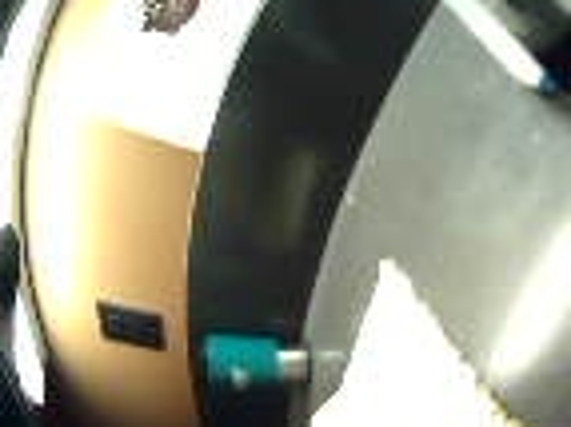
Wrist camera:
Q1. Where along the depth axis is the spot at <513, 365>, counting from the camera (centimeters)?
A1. 13.8 cm

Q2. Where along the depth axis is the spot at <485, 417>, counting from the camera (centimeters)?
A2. 14.0 cm

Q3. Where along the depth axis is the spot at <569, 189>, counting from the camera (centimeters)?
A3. 12.4 cm

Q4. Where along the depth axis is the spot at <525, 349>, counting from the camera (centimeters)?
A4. 13.3 cm

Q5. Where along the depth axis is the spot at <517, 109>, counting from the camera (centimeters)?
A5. 17.9 cm

